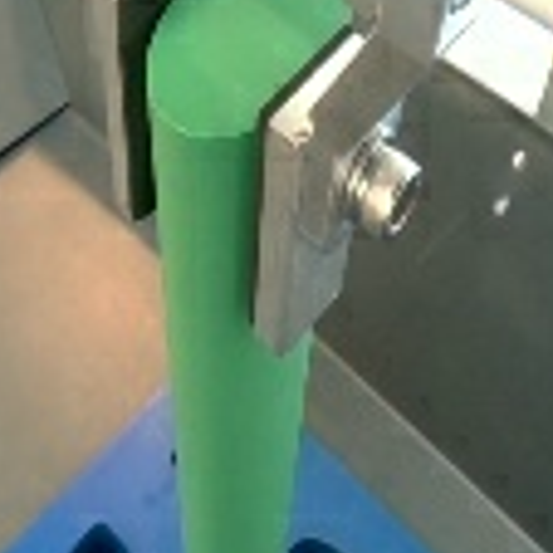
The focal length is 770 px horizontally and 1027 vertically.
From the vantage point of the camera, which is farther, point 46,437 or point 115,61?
point 46,437

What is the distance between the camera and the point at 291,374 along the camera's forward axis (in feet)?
0.53

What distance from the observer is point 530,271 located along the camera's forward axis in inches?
16.04

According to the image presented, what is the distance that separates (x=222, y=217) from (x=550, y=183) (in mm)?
301

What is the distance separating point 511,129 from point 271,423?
0.885 ft

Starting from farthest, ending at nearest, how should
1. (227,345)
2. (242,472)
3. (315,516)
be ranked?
(315,516)
(242,472)
(227,345)

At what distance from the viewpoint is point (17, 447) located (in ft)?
1.43

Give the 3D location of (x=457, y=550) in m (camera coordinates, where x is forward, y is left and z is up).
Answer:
(0.431, -0.101, -0.115)

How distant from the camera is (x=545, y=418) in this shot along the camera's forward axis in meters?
0.42

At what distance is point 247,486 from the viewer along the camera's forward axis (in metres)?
0.18

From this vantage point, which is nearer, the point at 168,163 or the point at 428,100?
the point at 168,163

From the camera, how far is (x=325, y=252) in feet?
0.41

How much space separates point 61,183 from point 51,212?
0.94 inches

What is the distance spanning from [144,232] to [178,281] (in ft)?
1.33

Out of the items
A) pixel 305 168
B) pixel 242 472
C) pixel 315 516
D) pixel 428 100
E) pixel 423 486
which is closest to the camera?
pixel 305 168

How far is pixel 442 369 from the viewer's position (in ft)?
1.48

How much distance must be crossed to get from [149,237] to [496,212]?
0.769 ft

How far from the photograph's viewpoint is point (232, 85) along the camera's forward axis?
12.3 cm

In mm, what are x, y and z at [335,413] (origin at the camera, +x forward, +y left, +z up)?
(471, -35, -63)

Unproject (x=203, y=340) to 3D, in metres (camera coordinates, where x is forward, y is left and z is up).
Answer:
(0.146, 0.014, -0.009)

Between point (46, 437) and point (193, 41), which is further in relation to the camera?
point (46, 437)

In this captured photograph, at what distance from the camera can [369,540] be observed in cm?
37.1
